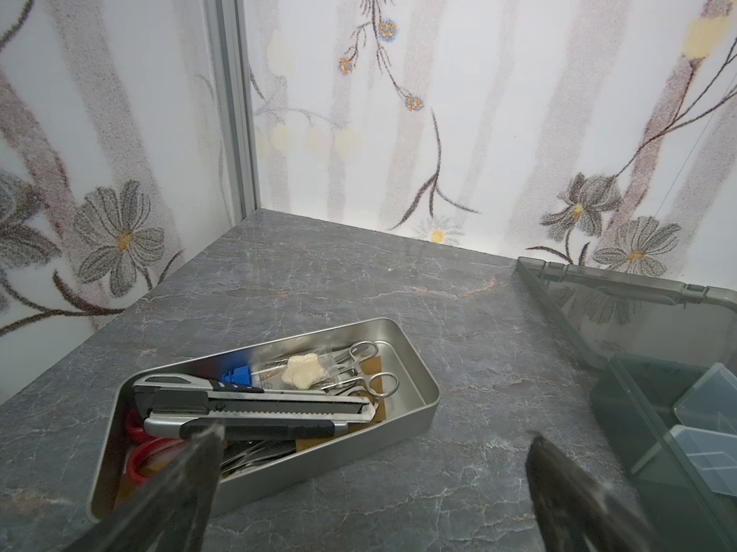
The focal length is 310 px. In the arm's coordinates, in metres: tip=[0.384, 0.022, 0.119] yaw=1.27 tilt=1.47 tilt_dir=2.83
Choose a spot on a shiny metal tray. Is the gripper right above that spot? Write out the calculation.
Shiny metal tray: at (418, 383)
Where the gripper would land: below the image
Gap right in the image ≈ 0.050 m
Gap up in the image ≈ 0.109 m
Image right, in the arm's axes = (cos(yaw), sin(yaw)) = (cos(1.27), sin(1.27)) = (0.296, 0.955)
Image up, in the arm's axes = (-sin(yaw), cos(yaw)) = (-0.955, 0.296)
Move = gap right × image right + gap up × image up = 0.050 × (0.296, 0.955) + 0.109 × (-0.955, 0.296) = (-0.089, 0.080) m
Goal = tip + move = (0.384, 0.022) + (-0.089, 0.080) = (0.295, 0.102) m
Length of the move = √((-0.089)² + 0.080²) = 0.120 m
Lined up (within 0.02 m)? 0.120 ≥ 0.02, so no
